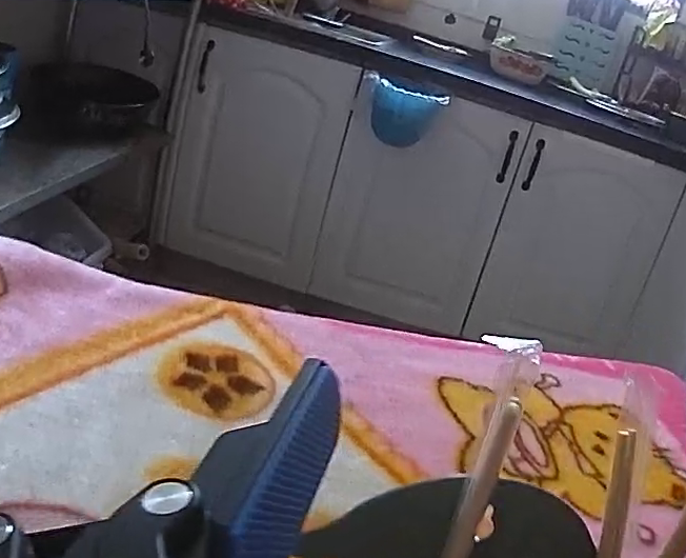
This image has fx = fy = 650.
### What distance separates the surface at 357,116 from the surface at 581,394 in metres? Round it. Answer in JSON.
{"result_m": 1.0}

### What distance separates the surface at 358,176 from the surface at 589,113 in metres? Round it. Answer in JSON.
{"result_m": 0.6}

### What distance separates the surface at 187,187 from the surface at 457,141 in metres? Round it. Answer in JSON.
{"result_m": 0.7}

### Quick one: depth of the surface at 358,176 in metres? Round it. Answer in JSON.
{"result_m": 1.5}

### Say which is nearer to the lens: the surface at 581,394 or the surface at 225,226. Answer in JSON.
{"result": "surface at 581,394"}

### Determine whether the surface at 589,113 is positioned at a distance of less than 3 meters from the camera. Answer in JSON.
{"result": true}

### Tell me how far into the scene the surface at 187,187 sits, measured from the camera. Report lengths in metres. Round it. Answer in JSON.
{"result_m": 1.6}

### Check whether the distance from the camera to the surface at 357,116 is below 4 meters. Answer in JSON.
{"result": true}

